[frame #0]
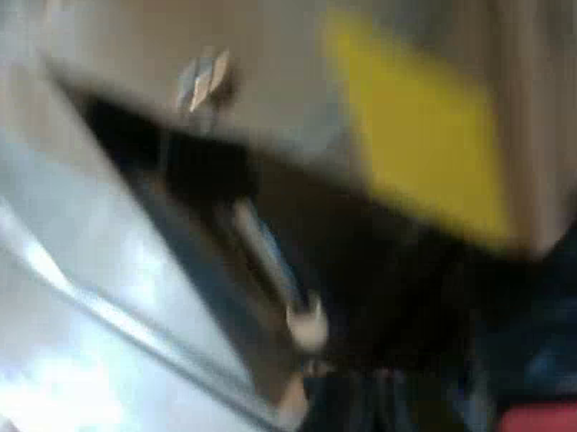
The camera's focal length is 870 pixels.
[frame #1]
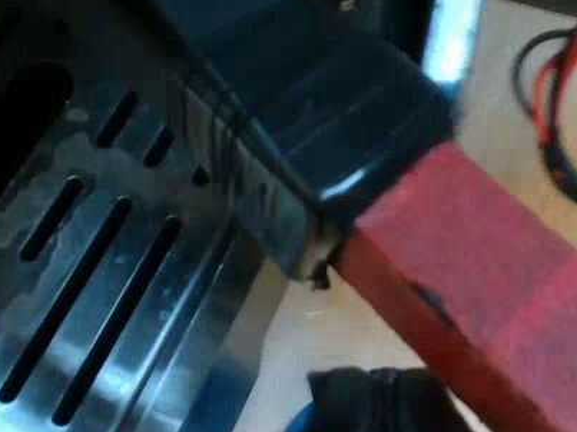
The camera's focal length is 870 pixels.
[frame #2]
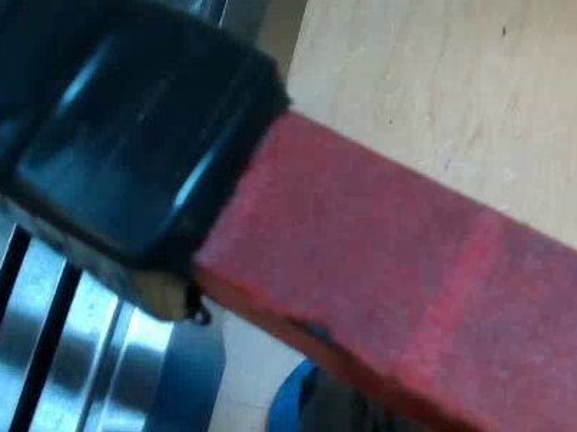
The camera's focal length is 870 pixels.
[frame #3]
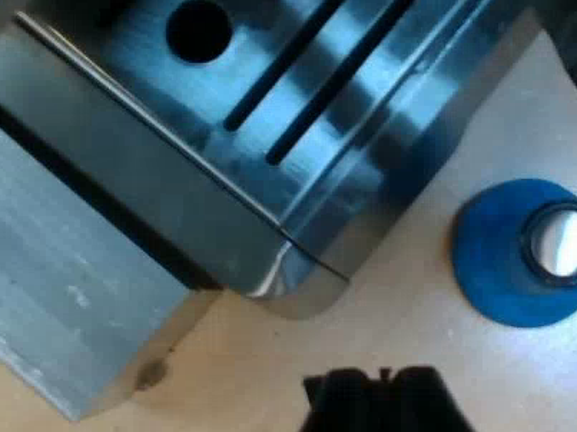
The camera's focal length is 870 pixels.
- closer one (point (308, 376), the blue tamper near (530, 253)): The blue tamper near (530, 253).
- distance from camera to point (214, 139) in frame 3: 0.25m.
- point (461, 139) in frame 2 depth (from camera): 0.30m.
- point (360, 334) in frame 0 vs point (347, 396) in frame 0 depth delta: 0.20m.
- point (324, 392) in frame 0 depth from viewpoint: 0.11m.
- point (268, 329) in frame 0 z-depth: 0.30m.
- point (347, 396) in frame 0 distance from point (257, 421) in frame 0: 0.21m.
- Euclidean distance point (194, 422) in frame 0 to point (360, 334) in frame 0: 0.07m.
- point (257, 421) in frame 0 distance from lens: 0.31m.
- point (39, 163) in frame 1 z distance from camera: 0.26m.
